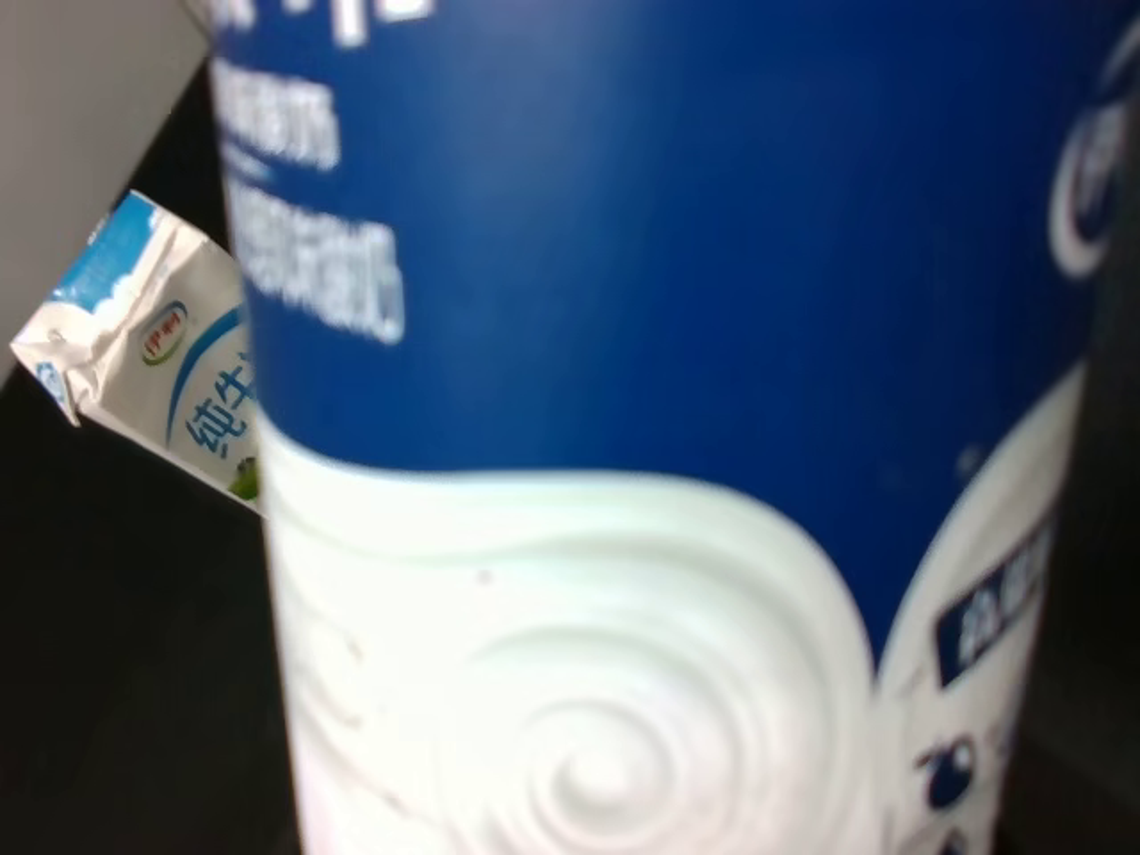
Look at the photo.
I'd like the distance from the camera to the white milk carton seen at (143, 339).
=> The depth of the white milk carton seen at (143, 339) is 34.0 cm.
